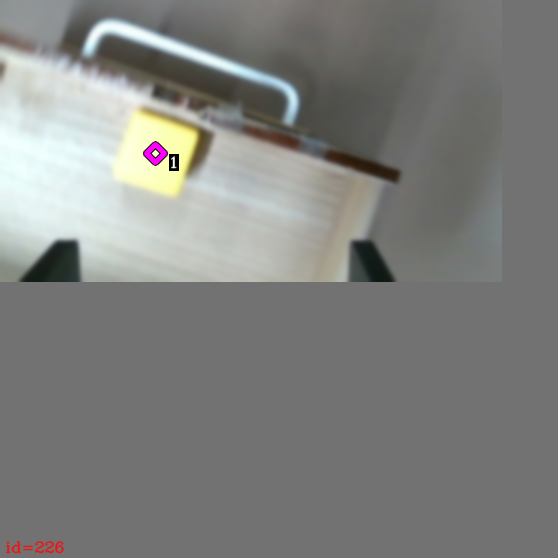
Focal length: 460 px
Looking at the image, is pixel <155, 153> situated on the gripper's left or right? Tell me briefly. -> left
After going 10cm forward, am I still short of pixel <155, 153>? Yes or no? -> yes
